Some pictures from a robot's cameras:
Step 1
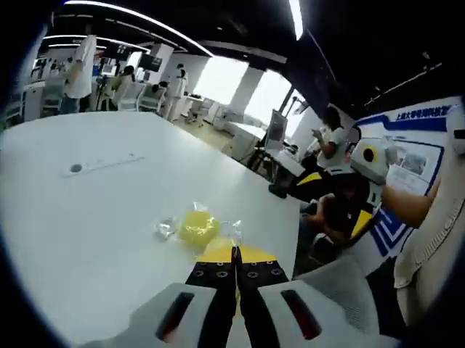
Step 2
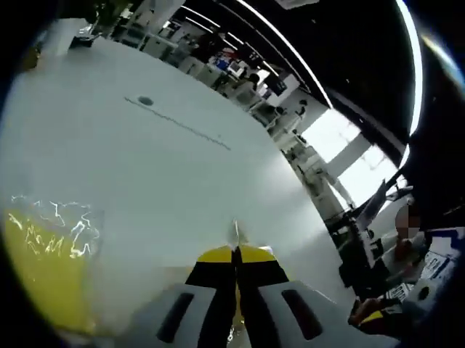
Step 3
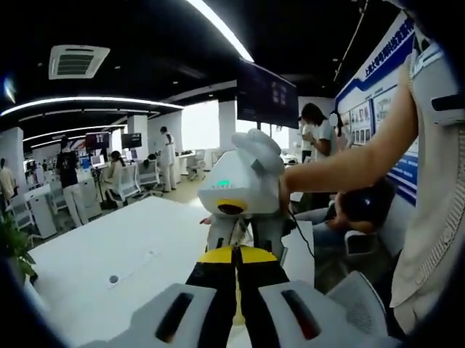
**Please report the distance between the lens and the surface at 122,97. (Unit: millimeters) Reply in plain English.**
Roughly 2943 millimetres.

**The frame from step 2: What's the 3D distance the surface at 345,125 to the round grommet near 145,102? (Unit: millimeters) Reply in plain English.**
It comes to 5604 millimetres.

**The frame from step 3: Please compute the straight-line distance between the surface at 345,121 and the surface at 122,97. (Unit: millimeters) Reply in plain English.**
My estimate is 5784 millimetres.

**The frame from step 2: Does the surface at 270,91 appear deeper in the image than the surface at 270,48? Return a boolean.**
false

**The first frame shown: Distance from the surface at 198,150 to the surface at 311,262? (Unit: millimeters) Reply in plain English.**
About 1132 millimetres, straight-line.

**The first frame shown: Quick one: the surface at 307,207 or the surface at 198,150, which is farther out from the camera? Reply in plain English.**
the surface at 307,207

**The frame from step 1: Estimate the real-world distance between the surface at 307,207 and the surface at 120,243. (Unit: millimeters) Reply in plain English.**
About 1299 millimetres apart.

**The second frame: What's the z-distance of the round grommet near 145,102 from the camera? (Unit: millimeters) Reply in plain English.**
I'd say 278 millimetres.

